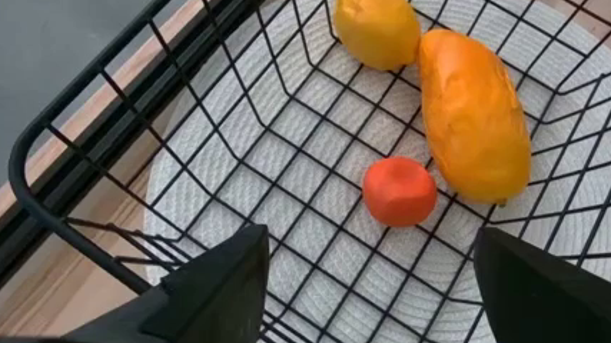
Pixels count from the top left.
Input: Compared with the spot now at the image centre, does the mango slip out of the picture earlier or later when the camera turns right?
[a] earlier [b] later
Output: [b]
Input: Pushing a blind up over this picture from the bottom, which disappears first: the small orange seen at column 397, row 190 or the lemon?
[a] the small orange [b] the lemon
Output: [a]
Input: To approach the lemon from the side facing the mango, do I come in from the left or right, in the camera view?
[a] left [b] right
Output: [b]
